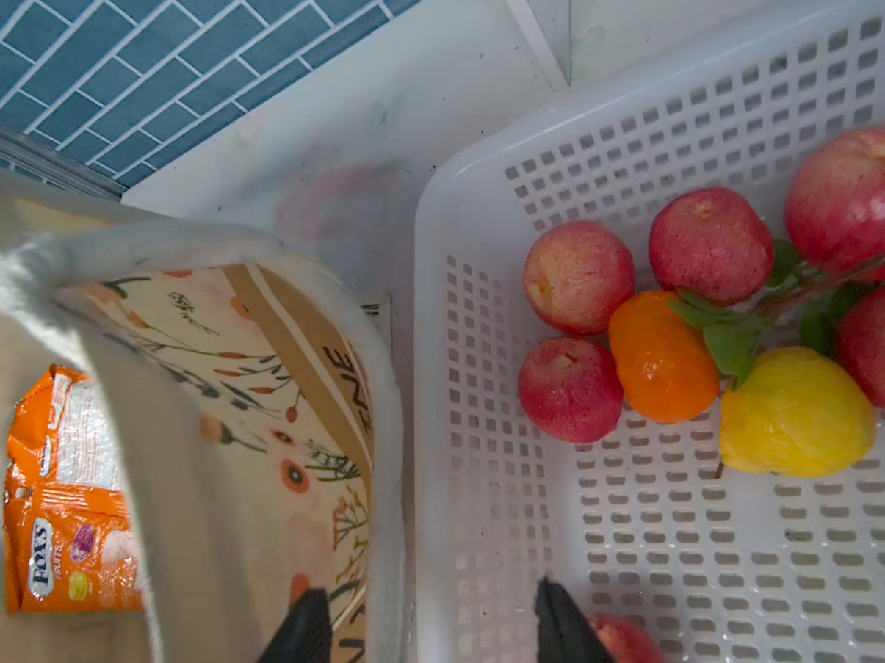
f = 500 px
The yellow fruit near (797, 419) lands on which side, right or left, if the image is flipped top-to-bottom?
Right

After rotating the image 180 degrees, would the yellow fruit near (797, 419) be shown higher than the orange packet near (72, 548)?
No

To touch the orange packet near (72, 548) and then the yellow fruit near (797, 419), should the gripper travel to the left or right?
Right

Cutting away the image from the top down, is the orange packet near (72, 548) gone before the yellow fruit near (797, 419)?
No

